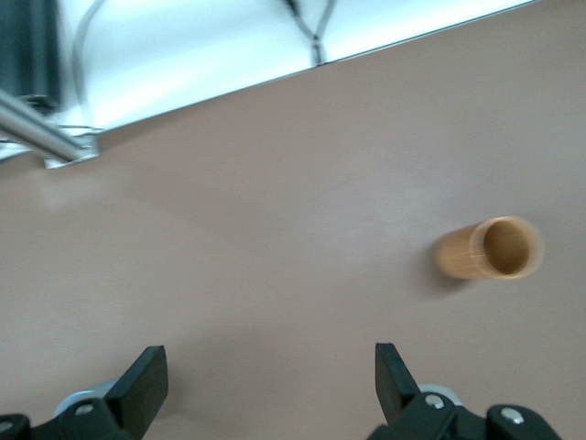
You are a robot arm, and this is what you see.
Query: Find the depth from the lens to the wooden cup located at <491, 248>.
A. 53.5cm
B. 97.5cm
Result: A. 53.5cm
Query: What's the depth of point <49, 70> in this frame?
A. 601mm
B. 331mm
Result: A. 601mm
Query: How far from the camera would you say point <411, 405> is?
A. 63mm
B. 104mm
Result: B. 104mm
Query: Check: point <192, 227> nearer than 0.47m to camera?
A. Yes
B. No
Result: B. No
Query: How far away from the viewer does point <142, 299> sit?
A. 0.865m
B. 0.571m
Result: B. 0.571m
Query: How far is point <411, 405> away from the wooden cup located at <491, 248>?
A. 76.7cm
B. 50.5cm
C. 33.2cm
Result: B. 50.5cm
